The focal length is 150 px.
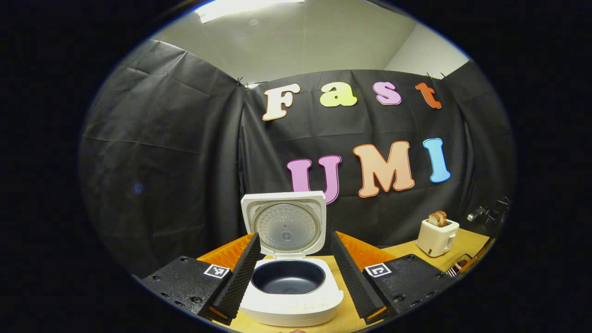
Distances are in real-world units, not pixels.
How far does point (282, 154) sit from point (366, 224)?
24.79 inches

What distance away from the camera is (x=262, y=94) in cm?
93.8

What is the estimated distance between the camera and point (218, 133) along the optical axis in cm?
72.0

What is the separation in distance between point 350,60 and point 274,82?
4.245ft

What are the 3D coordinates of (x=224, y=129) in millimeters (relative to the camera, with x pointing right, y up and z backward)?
(-415, 255, -768)

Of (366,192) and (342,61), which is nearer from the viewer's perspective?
(366,192)

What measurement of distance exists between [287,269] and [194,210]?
46.1 centimetres

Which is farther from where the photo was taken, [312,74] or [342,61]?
[342,61]

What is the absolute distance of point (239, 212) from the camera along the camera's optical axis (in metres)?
0.755

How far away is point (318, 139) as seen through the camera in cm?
77.4

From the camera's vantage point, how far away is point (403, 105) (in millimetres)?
634

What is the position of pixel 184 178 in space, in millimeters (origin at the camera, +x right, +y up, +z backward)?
(-456, -51, -482)

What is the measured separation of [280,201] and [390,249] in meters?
0.604

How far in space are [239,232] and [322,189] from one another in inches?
21.26

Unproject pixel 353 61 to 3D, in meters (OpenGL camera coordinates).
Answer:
(0.760, 1.595, -1.355)

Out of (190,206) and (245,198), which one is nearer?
(245,198)

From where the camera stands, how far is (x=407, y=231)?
22.61 inches

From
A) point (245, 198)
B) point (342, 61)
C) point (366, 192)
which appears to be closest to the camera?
point (245, 198)

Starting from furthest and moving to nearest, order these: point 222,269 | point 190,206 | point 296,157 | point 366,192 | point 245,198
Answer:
1. point 296,157
2. point 366,192
3. point 190,206
4. point 245,198
5. point 222,269

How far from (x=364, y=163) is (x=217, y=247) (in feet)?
2.892

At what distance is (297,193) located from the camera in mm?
370

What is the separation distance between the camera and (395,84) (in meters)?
0.656

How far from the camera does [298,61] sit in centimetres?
142.5
